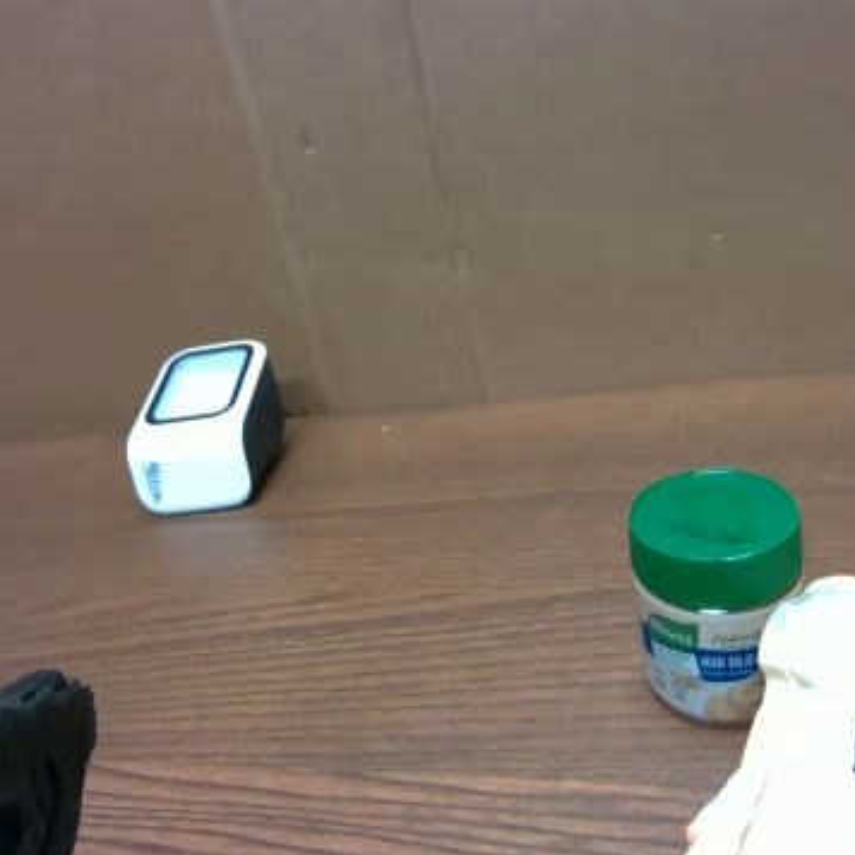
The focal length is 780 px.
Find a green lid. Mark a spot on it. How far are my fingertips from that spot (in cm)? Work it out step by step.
Where the fingertips would meet: at (488, 715), depth ≈ 9.5 cm
Green lid: at (714, 517), depth ≈ 30.3 cm
Forward = object depth - fingertip depth = 30.3 - 9.5 = 20.8 cm
Right of the fingertips ≈ 8.7 cm
Down from the fingertips ≈ 0.0 cm
Total distance = √(forward² + right² + down²) = √(20.8² + 8.7² + 0.0²) = 22.5 cm
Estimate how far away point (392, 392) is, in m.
0.686
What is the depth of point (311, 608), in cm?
43.9
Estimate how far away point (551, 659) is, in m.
0.368
